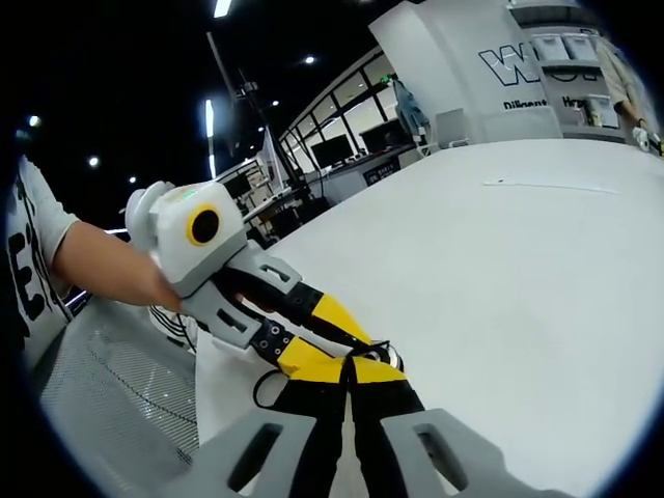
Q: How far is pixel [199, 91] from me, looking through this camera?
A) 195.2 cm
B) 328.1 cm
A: A
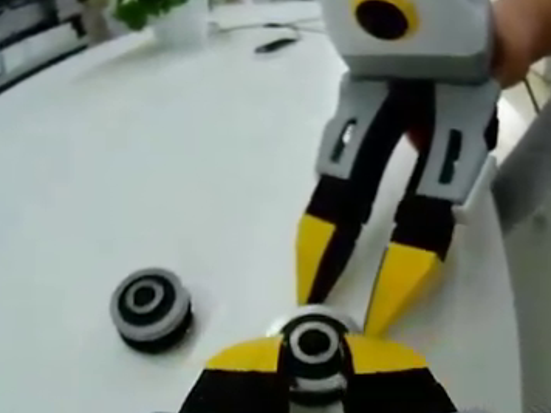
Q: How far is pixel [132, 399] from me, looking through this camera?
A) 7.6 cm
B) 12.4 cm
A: B
